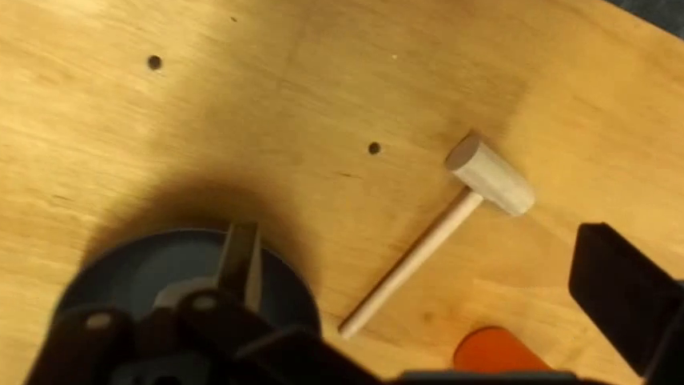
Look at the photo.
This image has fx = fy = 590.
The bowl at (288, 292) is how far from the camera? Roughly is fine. 388 mm
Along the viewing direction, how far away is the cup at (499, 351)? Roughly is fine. 465 mm
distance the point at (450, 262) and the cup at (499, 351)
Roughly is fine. 80 mm
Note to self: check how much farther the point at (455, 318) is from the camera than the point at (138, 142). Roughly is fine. 94 mm
